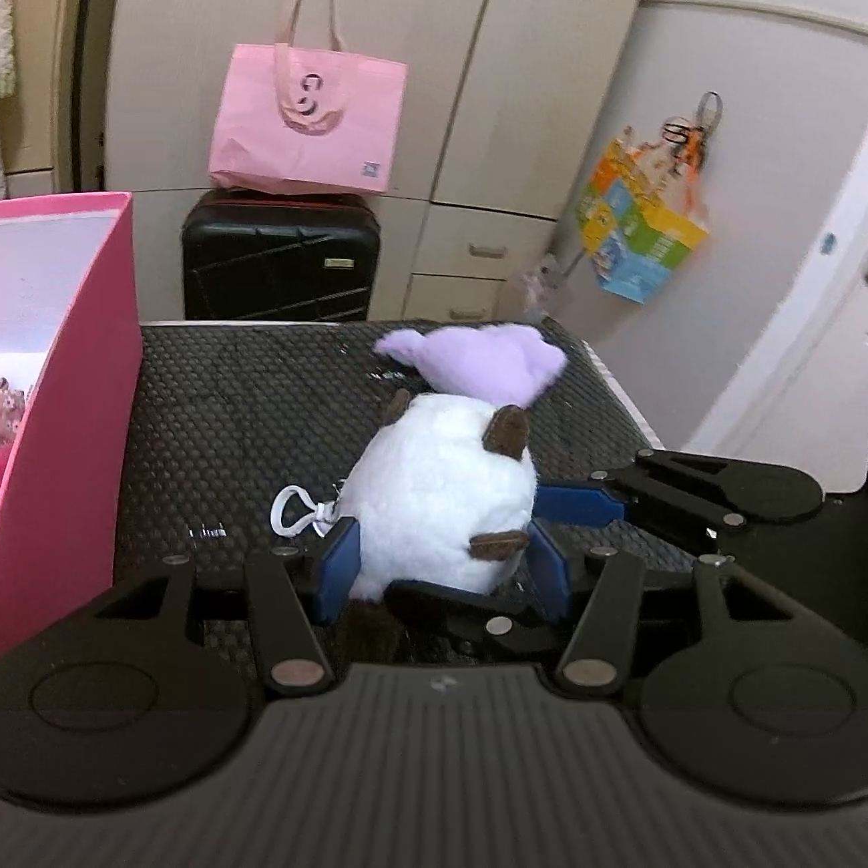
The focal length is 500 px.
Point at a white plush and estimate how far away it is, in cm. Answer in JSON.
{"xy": [424, 486], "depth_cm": 15.3}
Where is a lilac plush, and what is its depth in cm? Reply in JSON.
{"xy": [499, 366], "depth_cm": 30.2}
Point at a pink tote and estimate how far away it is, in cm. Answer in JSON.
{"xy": [306, 119], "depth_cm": 71.7}
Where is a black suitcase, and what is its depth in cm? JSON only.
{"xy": [258, 254], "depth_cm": 76.6}
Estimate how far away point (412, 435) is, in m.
0.160
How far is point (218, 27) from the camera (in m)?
0.619
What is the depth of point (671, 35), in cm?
74.5
